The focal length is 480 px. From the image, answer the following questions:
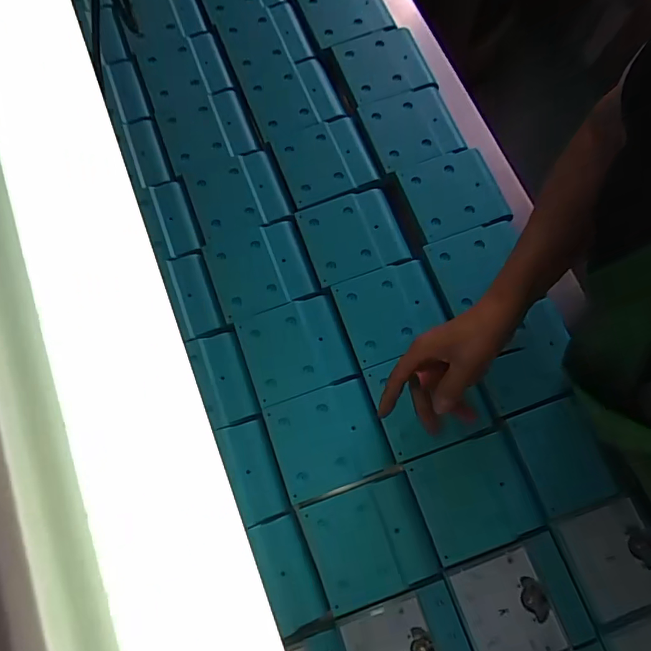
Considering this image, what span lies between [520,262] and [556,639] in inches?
13.76

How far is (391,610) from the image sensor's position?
1.482ft

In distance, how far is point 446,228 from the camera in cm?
55.5

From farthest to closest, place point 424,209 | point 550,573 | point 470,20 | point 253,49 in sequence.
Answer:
point 470,20 > point 253,49 > point 424,209 > point 550,573

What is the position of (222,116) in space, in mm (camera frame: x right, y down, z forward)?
(-132, -266, 615)

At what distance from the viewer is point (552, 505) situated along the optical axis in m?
0.466

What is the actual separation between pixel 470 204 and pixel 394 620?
1.467 feet

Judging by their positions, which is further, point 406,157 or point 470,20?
point 470,20

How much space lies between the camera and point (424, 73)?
2.022 feet

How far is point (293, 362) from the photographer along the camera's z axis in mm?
520

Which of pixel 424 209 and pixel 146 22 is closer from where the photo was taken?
pixel 424 209

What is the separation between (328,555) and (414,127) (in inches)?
19.65

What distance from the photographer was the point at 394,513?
472 millimetres

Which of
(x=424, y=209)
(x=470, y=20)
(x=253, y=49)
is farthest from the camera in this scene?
(x=470, y=20)

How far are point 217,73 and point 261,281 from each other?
297mm

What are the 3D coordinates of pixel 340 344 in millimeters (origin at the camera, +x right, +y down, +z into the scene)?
(16, 21, 524)

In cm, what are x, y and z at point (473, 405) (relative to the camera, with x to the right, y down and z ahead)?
(15.0, 8.1, 48.9)

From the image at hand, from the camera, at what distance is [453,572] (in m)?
0.457

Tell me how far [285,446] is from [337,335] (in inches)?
5.16

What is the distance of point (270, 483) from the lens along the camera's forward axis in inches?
19.39

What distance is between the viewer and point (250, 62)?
633 mm

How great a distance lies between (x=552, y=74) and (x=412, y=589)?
1.560 metres
